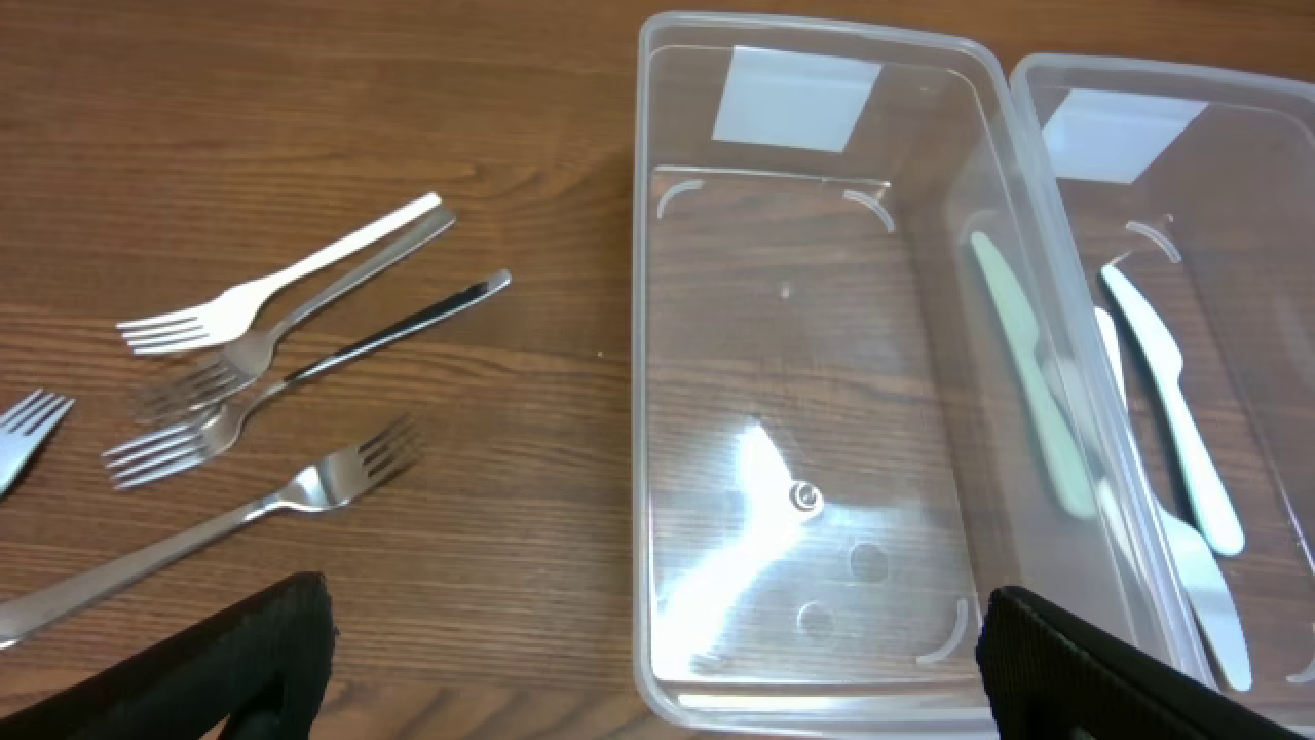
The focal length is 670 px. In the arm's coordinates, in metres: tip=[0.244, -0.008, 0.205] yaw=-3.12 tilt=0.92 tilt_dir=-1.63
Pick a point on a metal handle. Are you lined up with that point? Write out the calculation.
Metal handle: at (44, 607)
Going straight down, the gripper lands at: (599, 668)
Error right in the picture ≈ -0.230 m
Error up in the picture ≈ 0.019 m
Picture right, in the arm's axes = (cos(yaw), sin(yaw)) = (cos(-3.12), sin(-3.12)) = (-1.000, -0.022)
Picture up, in the arm's axes = (-sin(yaw), cos(yaw)) = (0.022, -1.000)
Move = error right × picture right + error up × picture up = -0.230 × (-1.000, -0.022) + 0.019 × (0.022, -1.000) = (0.230, -0.014) m
Target = tip + move = (0.244, -0.008) + (0.230, -0.014) = (0.474, -0.022) m
Length of the move = √(0.230² + (-0.014)²) = 0.230 m
Lined up (within 0.02 m)? 0.230 ≥ 0.02, so no
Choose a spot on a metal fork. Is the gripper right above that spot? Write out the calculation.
Metal fork: at (350, 473)
Going straight down, the gripper lands at: (599, 668)
Error right in the picture ≈ -0.119 m
Error up in the picture ≈ 0.081 m
Picture right, in the arm's axes = (cos(yaw), sin(yaw)) = (cos(-3.12), sin(-3.12)) = (-1.000, -0.022)
Picture up, in the arm's axes = (-sin(yaw), cos(yaw)) = (0.022, -1.000)
Move = error right × picture right + error up × picture up = -0.119 × (-1.000, -0.022) + 0.081 × (0.022, -1.000) = (0.121, -0.078) m
Target = tip + move = (0.244, -0.008) + (0.121, -0.078) = (0.365, -0.086) m
Length of the move = √(0.121² + (-0.078)²) = 0.144 m
Lined up (within 0.02 m)? 0.144 ≥ 0.02, so no
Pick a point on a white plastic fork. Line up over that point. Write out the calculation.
White plastic fork: at (208, 325)
Going straight down, the gripper lands at: (599, 668)
Error right in the picture ≈ -0.203 m
Error up in the picture ≈ 0.153 m
Picture right, in the arm's axes = (cos(yaw), sin(yaw)) = (cos(-3.12), sin(-3.12)) = (-1.000, -0.022)
Picture up, in the arm's axes = (-sin(yaw), cos(yaw)) = (0.022, -1.000)
Move = error right × picture right + error up × picture up = -0.203 × (-1.000, -0.022) + 0.153 × (0.022, -1.000) = (0.206, -0.149) m
Target = tip + move = (0.244, -0.008) + (0.206, -0.149) = (0.450, -0.157) m
Length of the move = √(0.206² + (-0.149)²) = 0.254 m
Lined up before moving (within 0.02 m)? 0.254 ≥ 0.02, so no
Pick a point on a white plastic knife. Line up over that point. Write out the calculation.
White plastic knife: at (1213, 506)
Going straight down, the gripper lands at: (599, 668)
Error right in the picture ≈ 0.312 m
Error up in the picture ≈ 0.078 m
Picture right, in the arm's axes = (cos(yaw), sin(yaw)) = (cos(-3.12), sin(-3.12)) = (-1.000, -0.022)
Picture up, in the arm's axes = (-sin(yaw), cos(yaw)) = (0.022, -1.000)
Move = error right × picture right + error up × picture up = 0.312 × (-1.000, -0.022) + 0.078 × (0.022, -1.000) = (-0.310, -0.085) m
Target = tip + move = (0.244, -0.008) + (-0.310, -0.085) = (-0.066, -0.093) m
Length of the move = √((-0.310)² + (-0.085)²) = 0.321 m
Lined up before moving (within 0.02 m)? 0.321 ≥ 0.02, so no
